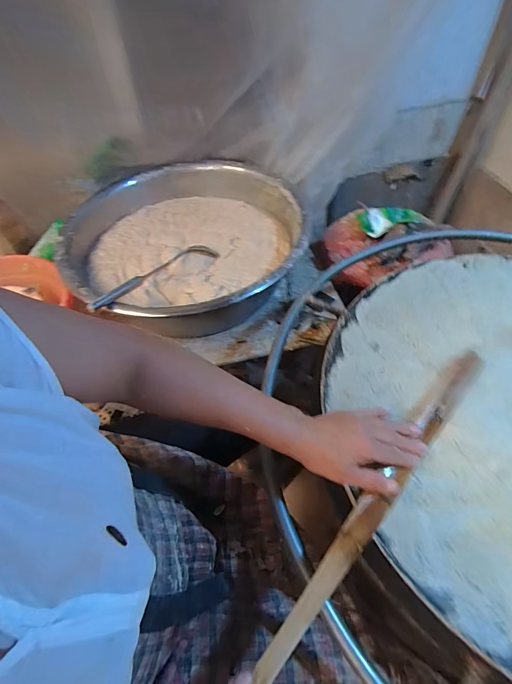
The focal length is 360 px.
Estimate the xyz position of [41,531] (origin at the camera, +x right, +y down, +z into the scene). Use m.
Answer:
(-0.136, 0.121, 0.231)

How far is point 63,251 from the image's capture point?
83.9 centimetres

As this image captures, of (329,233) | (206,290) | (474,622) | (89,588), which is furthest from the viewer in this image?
(329,233)

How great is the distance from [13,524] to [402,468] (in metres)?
0.384

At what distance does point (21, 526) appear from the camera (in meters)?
0.221

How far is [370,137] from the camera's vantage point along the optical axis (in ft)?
3.491

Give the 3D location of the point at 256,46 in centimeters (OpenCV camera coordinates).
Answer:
(0.2, -75.7, 92.9)

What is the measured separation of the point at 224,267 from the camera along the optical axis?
35.52 inches

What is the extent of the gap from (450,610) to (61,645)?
0.357m

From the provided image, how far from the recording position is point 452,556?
1.287ft

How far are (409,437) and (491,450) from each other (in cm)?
10.7

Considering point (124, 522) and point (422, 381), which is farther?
point (422, 381)

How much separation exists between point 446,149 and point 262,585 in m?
1.329

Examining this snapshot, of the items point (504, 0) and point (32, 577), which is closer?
point (32, 577)

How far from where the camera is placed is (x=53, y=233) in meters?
0.984

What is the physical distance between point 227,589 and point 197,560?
0.052m

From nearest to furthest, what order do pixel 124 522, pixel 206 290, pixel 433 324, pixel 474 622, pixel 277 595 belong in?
1. pixel 124 522
2. pixel 474 622
3. pixel 277 595
4. pixel 433 324
5. pixel 206 290

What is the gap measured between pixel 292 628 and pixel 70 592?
22.2cm

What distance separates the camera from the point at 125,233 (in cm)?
99.7

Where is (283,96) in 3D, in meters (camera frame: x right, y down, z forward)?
(0.073, -0.643, 0.951)

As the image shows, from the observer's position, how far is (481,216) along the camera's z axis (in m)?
1.111

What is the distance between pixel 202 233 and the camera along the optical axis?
0.975m

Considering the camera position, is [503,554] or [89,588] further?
[503,554]
